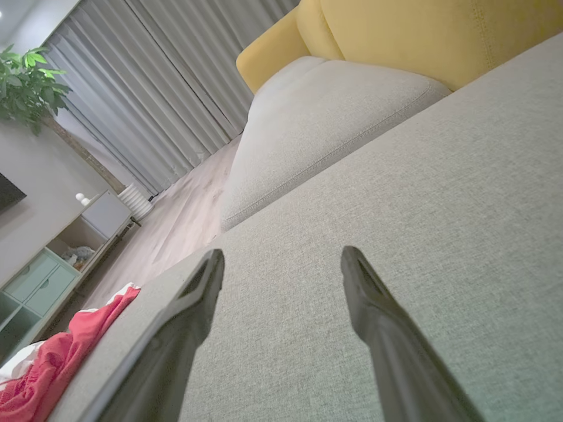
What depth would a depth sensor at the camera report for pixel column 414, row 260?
Roughly 0.20 m
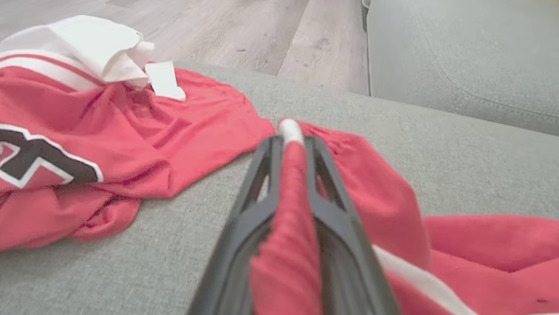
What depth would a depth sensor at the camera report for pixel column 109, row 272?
Roughly 0.20 m
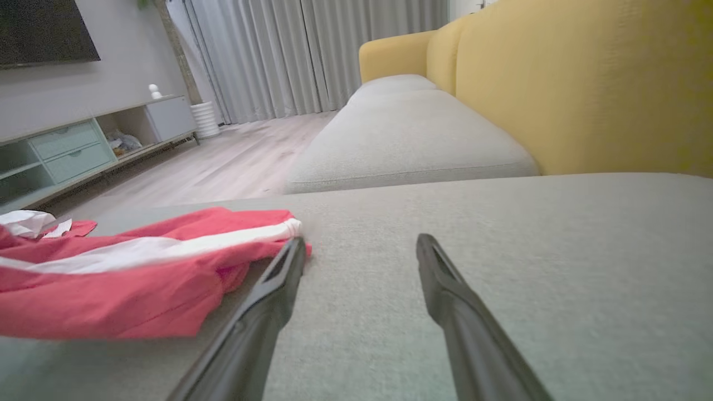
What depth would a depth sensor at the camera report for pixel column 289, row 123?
Roughly 3.19 m
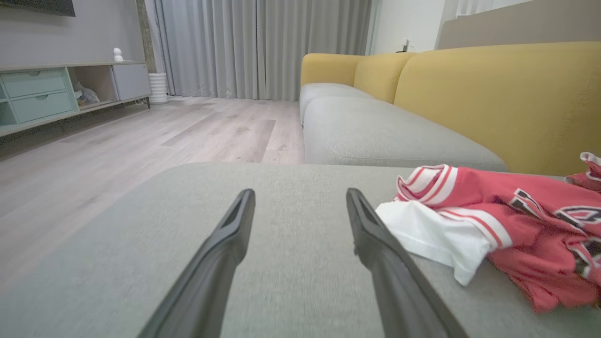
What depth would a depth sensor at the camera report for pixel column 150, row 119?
Roughly 2.19 m
